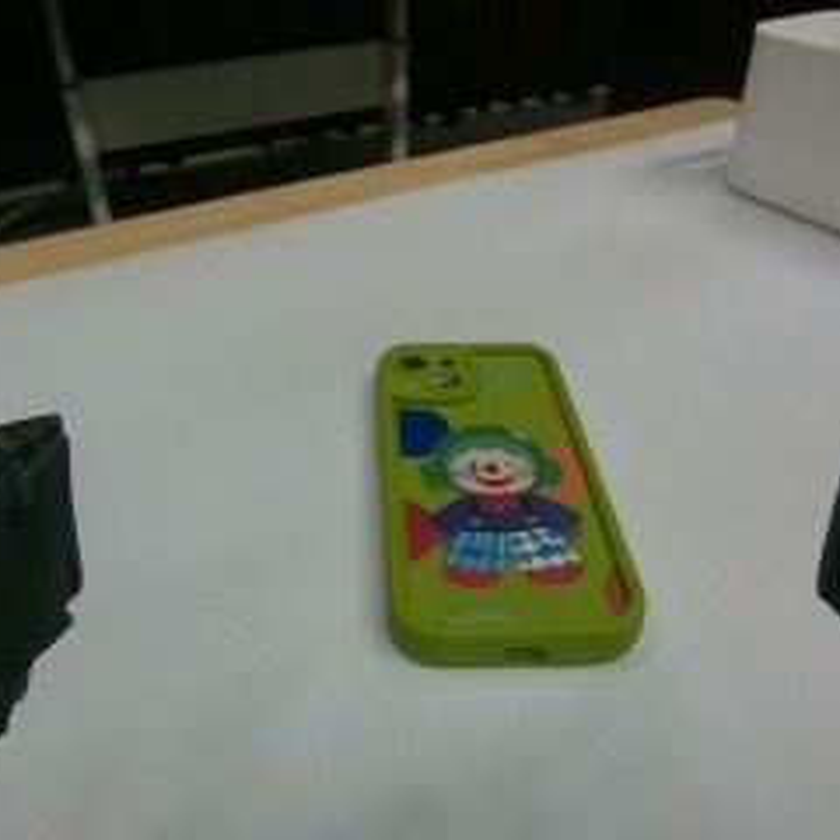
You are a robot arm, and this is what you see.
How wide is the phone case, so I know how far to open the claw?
Approx. 2.9 inches.

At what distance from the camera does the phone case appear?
Approx. 8.9 inches.

